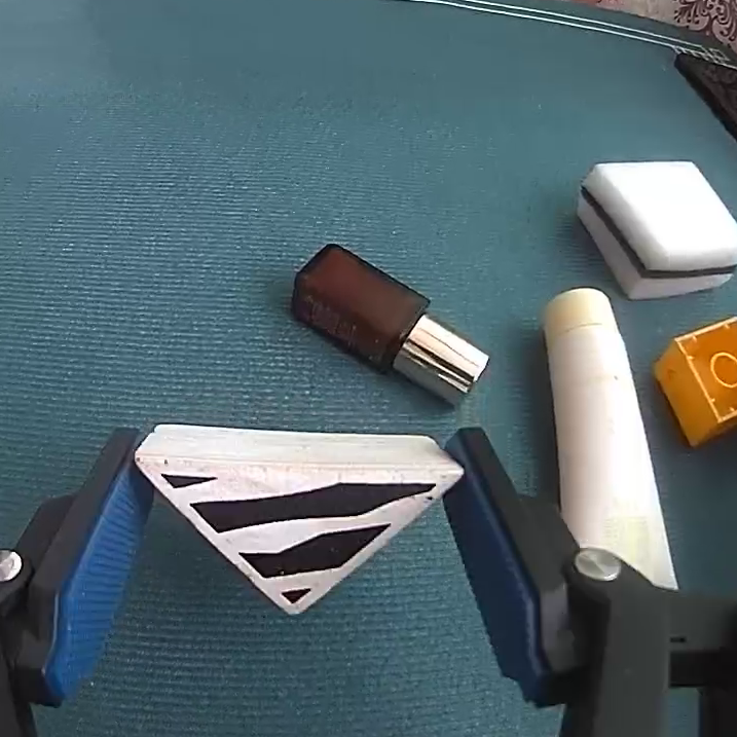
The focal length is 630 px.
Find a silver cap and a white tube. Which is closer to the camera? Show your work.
Silver cap: pixel (437, 359), depth ≈ 16.7 cm
White tube: pixel (607, 484), depth ≈ 14.4 cm
Depths: 14.4 < 16.7
Answer: white tube
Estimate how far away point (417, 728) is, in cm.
11.4
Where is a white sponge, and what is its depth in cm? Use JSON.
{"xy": [659, 224], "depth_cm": 19.7}
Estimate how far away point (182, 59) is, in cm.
29.7
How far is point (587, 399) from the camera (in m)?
0.159
